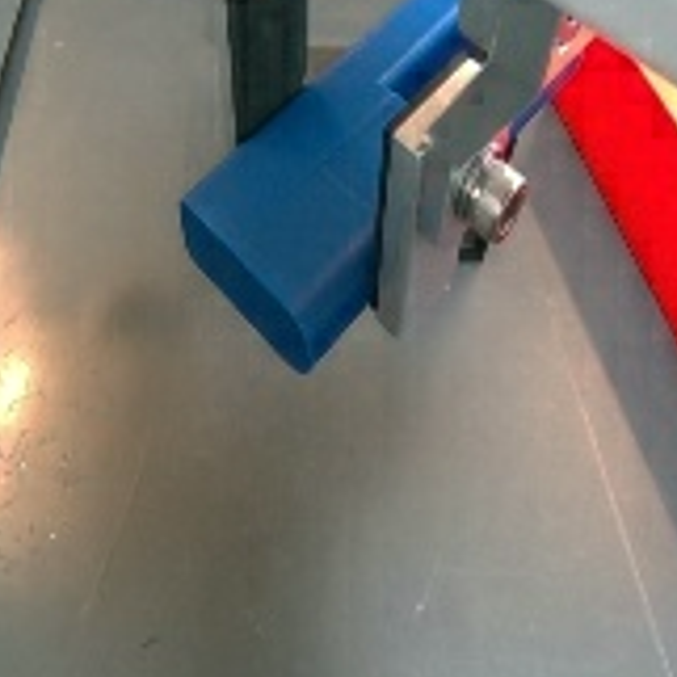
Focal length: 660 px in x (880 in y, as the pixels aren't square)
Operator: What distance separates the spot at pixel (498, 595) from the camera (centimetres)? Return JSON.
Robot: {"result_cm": 21.7}
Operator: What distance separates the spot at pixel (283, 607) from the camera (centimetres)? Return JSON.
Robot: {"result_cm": 20.7}
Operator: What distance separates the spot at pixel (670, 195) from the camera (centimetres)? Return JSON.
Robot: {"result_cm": 28.0}
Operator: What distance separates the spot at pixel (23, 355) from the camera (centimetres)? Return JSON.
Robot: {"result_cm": 24.5}
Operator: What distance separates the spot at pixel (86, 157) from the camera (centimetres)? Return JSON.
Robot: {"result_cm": 30.4}
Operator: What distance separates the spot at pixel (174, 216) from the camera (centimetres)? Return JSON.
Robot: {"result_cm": 29.1}
